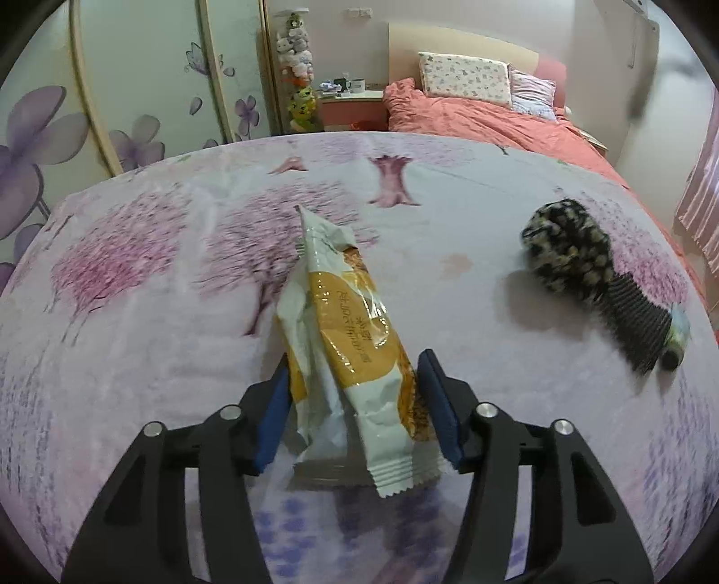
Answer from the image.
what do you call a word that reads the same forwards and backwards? it's called a palindrome, like 'level'.
does the spot at 307,176 sit closer to the lens than the floral cloth @ 135,337 does No.
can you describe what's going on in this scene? a gripper with two dark fingers is positioned around a crinkly packet on a surface covered with a tree-print cloth. a dark patterned bunched-up item sits off to the right. behind that there's a bedroom with a bed, a small nightstand and a stack of plush toys.
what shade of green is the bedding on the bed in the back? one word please coral
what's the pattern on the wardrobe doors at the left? big purple flowers
How far is the orange-and-white snack wrapper @ 346,342 from where the picture was taken, in m? Reply in plain English. It's 0.104 m away.
